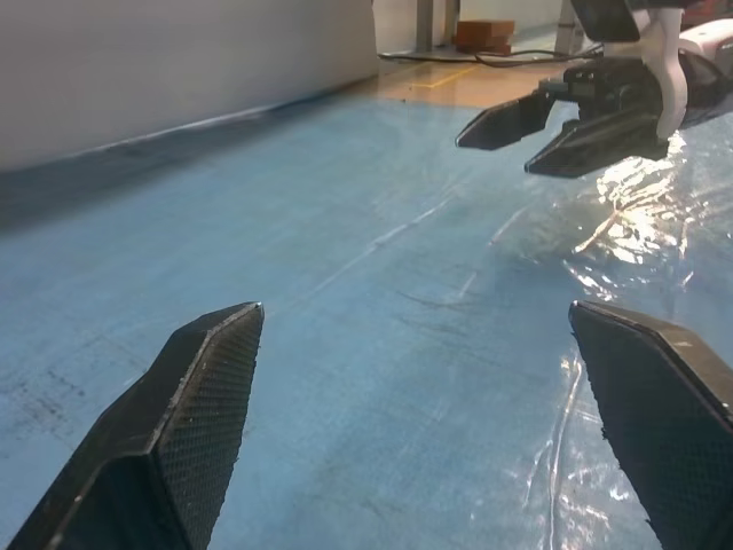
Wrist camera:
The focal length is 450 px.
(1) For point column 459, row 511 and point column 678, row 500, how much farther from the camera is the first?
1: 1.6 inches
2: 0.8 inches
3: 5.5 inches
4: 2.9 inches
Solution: 4
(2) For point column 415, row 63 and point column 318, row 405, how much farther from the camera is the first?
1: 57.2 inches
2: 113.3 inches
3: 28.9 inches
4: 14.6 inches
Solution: 3
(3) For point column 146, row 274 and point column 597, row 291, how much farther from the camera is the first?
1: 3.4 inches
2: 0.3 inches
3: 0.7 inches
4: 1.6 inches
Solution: 4
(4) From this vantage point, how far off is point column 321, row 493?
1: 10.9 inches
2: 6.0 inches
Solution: 2
